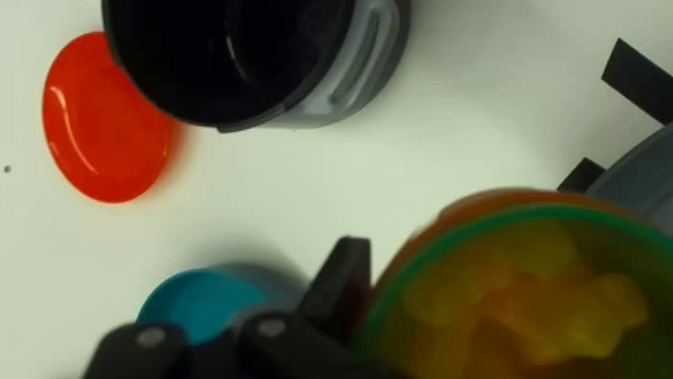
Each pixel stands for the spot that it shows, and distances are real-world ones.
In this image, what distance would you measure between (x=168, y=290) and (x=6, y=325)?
0.516ft

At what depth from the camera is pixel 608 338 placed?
14.2 cm

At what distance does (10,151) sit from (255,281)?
199 mm

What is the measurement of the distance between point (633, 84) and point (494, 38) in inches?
2.50

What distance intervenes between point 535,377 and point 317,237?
0.231 metres

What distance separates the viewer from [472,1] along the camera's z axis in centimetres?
31.7

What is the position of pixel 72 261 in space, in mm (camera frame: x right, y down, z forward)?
(-163, 44, 449)

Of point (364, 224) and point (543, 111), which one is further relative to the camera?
point (364, 224)

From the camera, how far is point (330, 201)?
362 mm

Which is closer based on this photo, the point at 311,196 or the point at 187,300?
the point at 311,196

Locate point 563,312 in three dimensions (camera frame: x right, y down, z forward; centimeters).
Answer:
(4.7, 2.5, 14.3)

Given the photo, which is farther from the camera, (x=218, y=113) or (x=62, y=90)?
(x=62, y=90)

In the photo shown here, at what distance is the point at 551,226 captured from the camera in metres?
0.144

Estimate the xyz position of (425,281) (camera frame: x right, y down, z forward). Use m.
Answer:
(0.018, 0.019, 0.143)

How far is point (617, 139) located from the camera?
29.4 cm

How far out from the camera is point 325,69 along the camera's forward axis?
260 mm

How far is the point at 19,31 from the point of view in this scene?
1.470ft

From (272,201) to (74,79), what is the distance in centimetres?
14.4

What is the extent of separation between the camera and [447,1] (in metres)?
0.322

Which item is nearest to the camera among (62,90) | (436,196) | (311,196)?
(436,196)

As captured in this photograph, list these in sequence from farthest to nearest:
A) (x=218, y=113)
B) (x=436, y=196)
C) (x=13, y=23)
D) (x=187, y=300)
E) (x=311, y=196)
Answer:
(x=13, y=23) > (x=187, y=300) > (x=311, y=196) > (x=436, y=196) > (x=218, y=113)

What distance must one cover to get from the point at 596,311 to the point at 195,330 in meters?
0.081

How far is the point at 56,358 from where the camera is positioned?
0.465 meters
